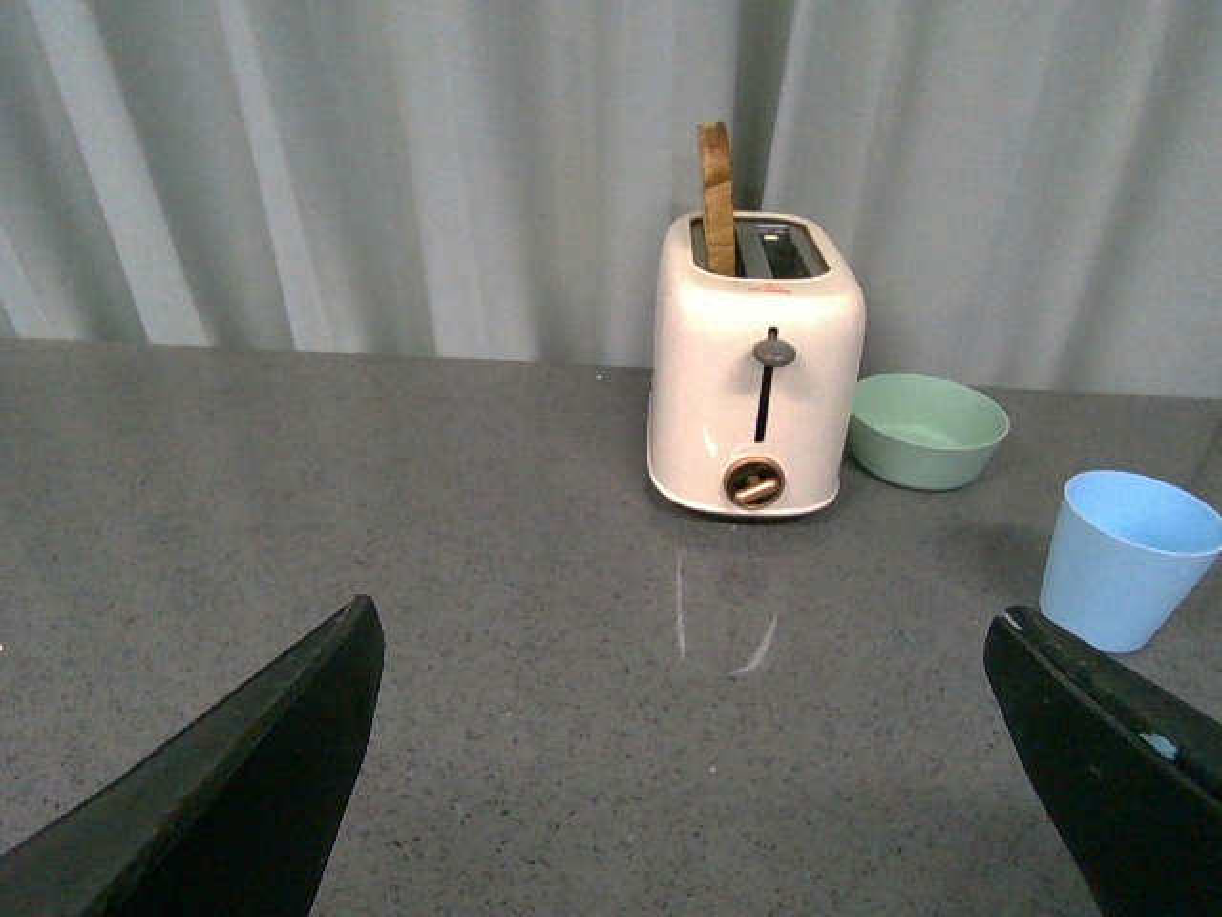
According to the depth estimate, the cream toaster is 43.8 centimeters from the camera.
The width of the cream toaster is 12.8 centimeters.
